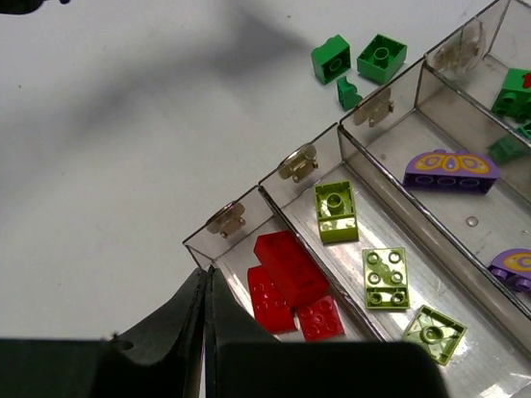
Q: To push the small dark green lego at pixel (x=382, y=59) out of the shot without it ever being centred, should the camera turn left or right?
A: Left.
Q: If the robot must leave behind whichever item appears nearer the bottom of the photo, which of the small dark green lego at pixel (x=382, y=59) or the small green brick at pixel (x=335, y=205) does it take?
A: The small dark green lego.
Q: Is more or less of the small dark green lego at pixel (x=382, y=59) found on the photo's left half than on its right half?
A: Less.
